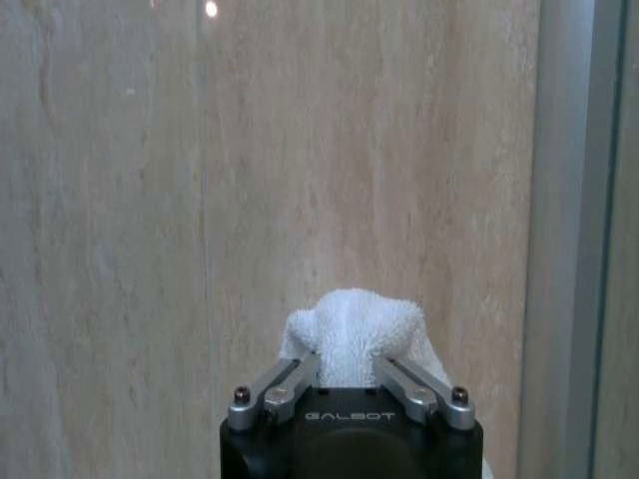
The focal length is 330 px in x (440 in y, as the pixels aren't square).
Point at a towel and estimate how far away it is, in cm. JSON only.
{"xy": [353, 326], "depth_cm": 17.0}
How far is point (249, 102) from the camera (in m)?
0.215
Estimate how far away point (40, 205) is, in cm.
19.9
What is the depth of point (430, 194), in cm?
24.1
